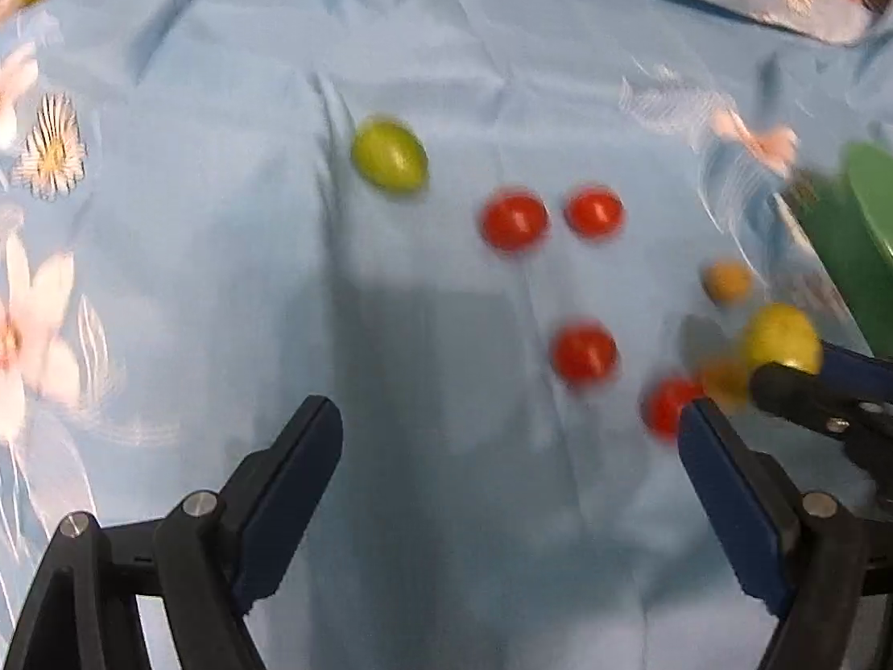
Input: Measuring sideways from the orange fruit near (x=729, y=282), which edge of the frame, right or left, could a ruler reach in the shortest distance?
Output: Right.
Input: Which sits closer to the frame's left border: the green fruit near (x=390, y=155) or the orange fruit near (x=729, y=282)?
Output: The green fruit.
